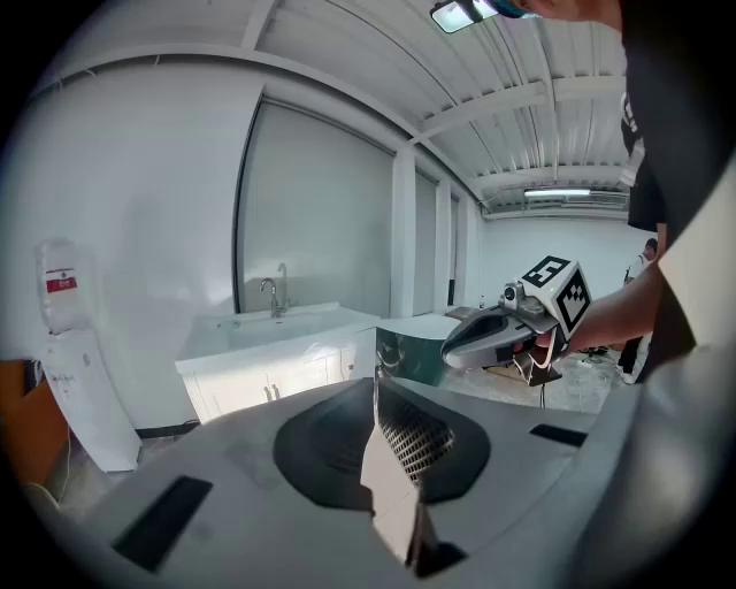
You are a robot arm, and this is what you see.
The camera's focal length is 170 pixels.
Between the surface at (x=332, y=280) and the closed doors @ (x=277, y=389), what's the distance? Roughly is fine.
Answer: 0.98 m
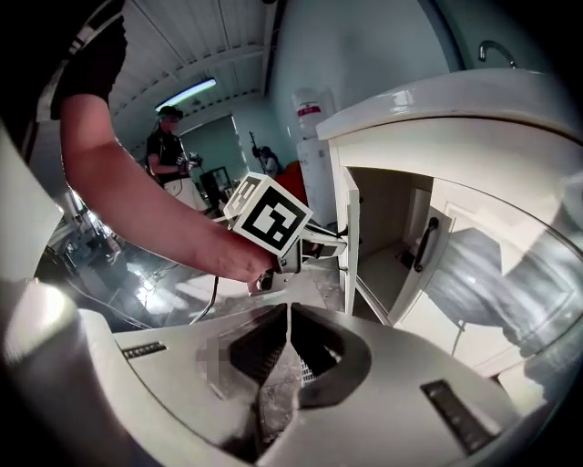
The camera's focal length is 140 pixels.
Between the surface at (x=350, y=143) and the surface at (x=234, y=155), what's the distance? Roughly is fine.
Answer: 3.95 m
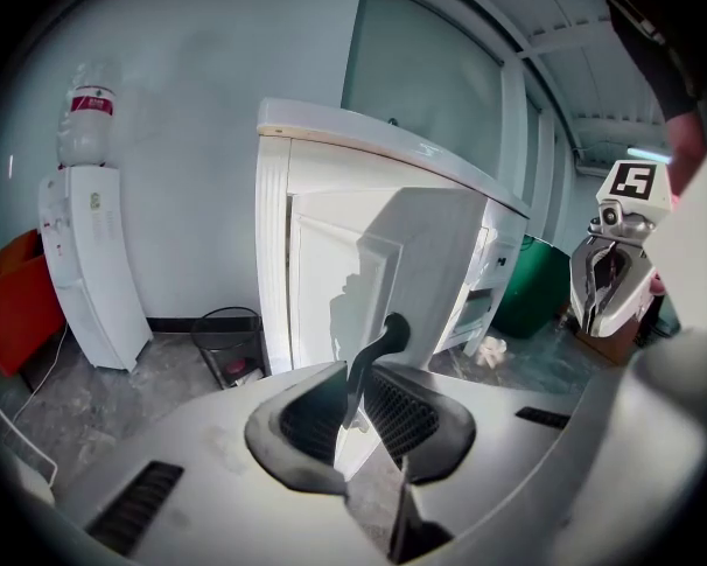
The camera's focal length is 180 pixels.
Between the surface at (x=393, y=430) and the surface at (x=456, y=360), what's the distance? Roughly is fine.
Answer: 0.91 m
